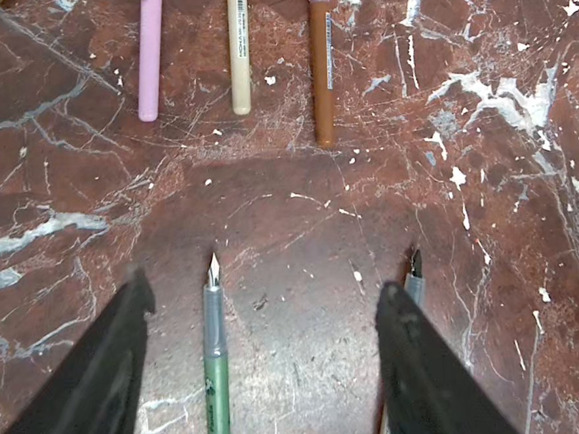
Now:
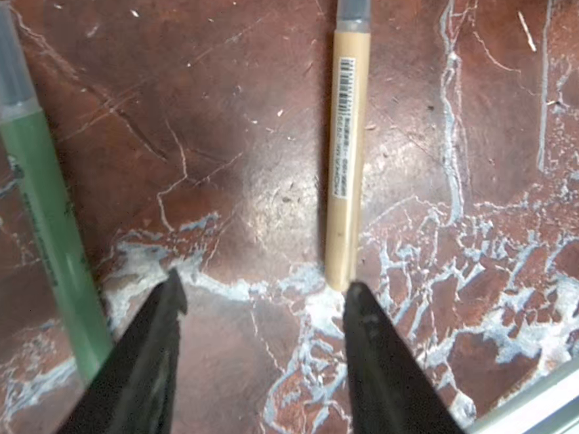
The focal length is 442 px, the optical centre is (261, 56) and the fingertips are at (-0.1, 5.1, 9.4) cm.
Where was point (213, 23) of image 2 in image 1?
[324, 312]
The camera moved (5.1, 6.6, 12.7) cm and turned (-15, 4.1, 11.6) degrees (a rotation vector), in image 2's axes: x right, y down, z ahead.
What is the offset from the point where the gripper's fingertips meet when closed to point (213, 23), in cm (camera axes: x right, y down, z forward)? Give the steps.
In image 1: (324, 312)
Lens distortion: small, but non-square pixels can throw off triangulation
Estimated depth ~ 14.3 cm
Right of the camera = (x - centre x) * depth / focal length = (213 - 261) * 14.3 / 442 = -1.6 cm
Down from the camera = (y - centre y) * depth / focal length = (23 - 56) * 14.3 / 442 = -1.1 cm
From the fingertips = (right, down, depth) - fingertips = (-1.6, -1.1, 14.3) - (-0.1, 5.1, 9.4) = (-1.5, -6.2, 4.9) cm
If I closed now, would that point be between the fingertips? no
